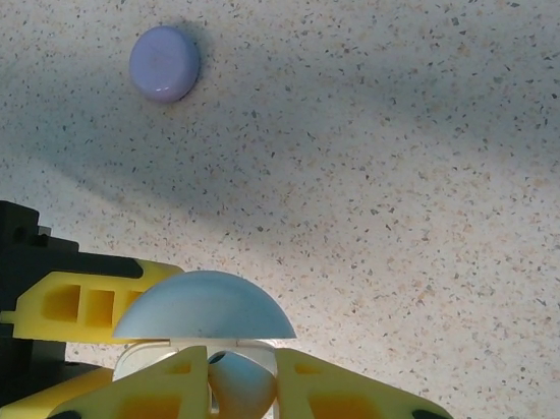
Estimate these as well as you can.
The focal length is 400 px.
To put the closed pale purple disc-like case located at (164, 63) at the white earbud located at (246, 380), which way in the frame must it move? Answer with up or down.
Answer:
down
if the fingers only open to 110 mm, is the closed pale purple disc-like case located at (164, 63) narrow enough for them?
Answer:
yes
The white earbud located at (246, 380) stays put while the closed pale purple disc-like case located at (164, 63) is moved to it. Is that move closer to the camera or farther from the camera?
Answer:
closer
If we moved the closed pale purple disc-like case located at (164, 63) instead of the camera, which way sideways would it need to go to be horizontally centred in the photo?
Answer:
right
